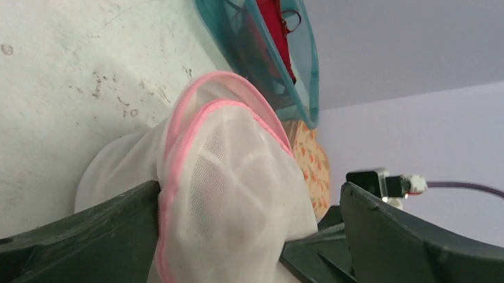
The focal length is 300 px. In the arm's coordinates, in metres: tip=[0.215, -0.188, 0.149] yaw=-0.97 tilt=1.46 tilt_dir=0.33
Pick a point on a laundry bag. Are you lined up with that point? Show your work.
Laundry bag: at (214, 153)
Spot straight below the gripper: (222, 190)
Offset right in the image ≈ -0.007 m
Offset up in the image ≈ 0.018 m
Image right, in the arm's axes = (cos(yaw), sin(yaw)) = (cos(-0.97), sin(-0.97)) = (0.565, -0.825)
Image up, in the arm's axes = (-sin(yaw), cos(yaw)) = (0.825, 0.565)
Move = offset right * image right + offset up * image up = -0.007 * (0.565, -0.825) + 0.018 * (0.825, 0.565) = (0.011, 0.016) m
Target = tip + move = (0.215, -0.188) + (0.011, 0.016) = (0.226, -0.172) m
Length of the move = sqrt(0.011^2 + 0.016^2) = 0.019 m
Lined up (within 0.02 m)? 0.019 < 0.02, so yes
